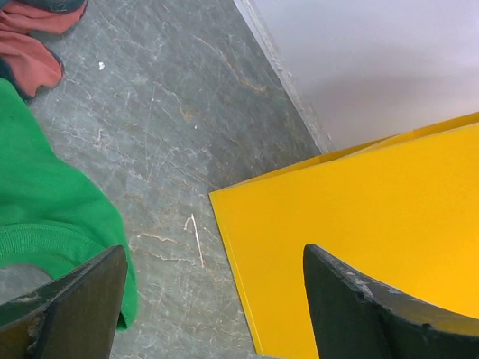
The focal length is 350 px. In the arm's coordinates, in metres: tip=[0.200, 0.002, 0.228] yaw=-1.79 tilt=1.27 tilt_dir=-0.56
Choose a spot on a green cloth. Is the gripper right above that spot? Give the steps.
Green cloth: at (7, 204)
Going straight down, the gripper lands at: (23, 275)
Gap right in the image ≈ -0.030 m
Gap up in the image ≈ 0.051 m
Image right, in the arm's axes = (cos(yaw), sin(yaw)) = (cos(-1.79), sin(-1.79)) = (-0.217, -0.976)
Image up, in the arm's axes = (-sin(yaw), cos(yaw)) = (0.976, -0.217)
Move = gap right · image right + gap up · image up = -0.030 · (-0.217, -0.976) + 0.051 · (0.976, -0.217) = (0.056, 0.018) m
Target = tip + move = (0.200, 0.002) + (0.056, 0.018) = (0.256, 0.020) m
Distance to move = √(0.056² + 0.018²) = 0.059 m
Lined up (within 0.02 m)? 0.059 ≥ 0.02, so no
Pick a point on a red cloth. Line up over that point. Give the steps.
Red cloth: at (35, 68)
Going straight down, the gripper lands at: (23, 275)
Gap right in the image ≈ -0.022 m (measured in the arm's xy plane; from this camera angle, the point appears right of the landing spot)
Gap up in the image ≈ 0.173 m
Image right, in the arm's axes = (cos(yaw), sin(yaw)) = (cos(-1.79), sin(-1.79)) = (-0.217, -0.976)
Image up, in the arm's axes = (-sin(yaw), cos(yaw)) = (0.976, -0.217)
Move = gap right · image right + gap up · image up = -0.022 · (-0.217, -0.976) + 0.173 · (0.976, -0.217) = (0.174, -0.016) m
Target = tip + move = (0.200, 0.002) + (0.174, -0.016) = (0.374, -0.014) m
Distance to move = √(0.174² + (-0.016)²) = 0.175 m
Lined up already (within 0.02 m)? 0.175 ≥ 0.02, so no
